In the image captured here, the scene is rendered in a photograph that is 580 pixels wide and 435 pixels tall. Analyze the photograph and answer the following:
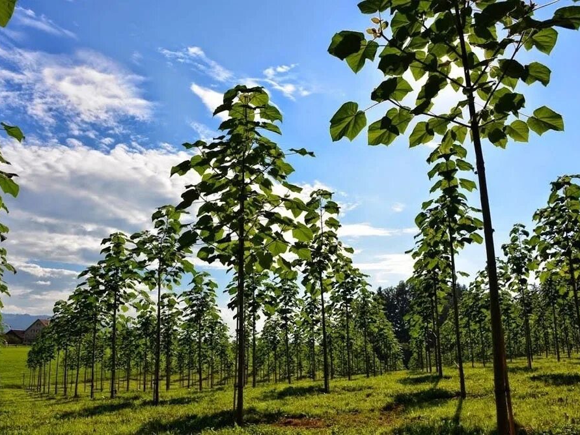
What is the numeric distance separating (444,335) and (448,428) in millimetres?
55937

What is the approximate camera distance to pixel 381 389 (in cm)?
1824

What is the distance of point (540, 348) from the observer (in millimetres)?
68128

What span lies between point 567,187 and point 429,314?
20.2m

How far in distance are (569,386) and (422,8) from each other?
1651 centimetres

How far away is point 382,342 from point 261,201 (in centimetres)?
5617

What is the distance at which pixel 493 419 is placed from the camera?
956cm

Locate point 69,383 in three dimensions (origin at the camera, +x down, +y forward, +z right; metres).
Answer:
(28.63, 69.15, -38.01)

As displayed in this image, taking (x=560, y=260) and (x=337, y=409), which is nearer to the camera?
(x=337, y=409)

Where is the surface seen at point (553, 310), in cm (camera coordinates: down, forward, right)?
(786, 3429, 2233)

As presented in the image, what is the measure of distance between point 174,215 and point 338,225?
1094 cm

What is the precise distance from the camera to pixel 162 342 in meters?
40.1

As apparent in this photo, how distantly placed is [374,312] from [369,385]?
14289 mm

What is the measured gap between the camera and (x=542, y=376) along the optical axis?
17942mm

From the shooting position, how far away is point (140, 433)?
34.3ft

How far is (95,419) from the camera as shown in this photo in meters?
13.7

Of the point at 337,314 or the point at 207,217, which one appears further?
the point at 337,314

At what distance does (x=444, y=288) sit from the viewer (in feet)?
70.5

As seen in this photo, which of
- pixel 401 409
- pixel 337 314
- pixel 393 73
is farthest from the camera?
pixel 337 314

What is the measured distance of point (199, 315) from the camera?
28.0m

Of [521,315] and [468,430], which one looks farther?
[521,315]

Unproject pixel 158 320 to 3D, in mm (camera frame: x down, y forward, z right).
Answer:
(4301, 16764, -5486)

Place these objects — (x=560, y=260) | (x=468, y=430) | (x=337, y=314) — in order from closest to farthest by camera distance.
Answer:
(x=468, y=430) < (x=560, y=260) < (x=337, y=314)
